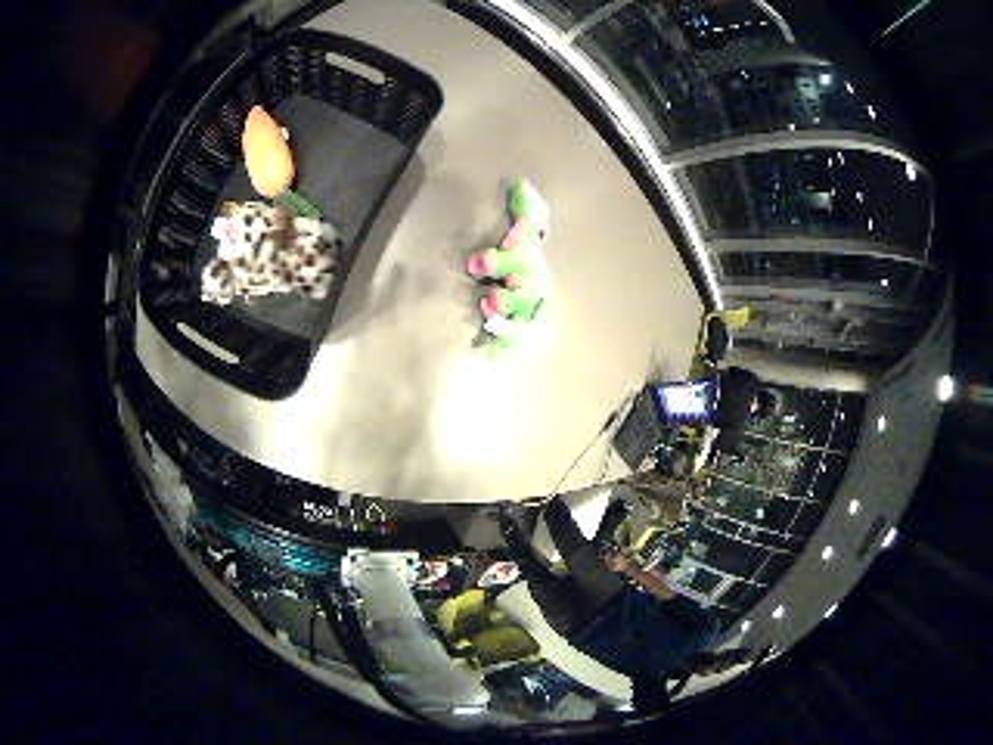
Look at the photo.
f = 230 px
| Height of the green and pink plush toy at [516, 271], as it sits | 2.8in |
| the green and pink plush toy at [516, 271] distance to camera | 13.7in |
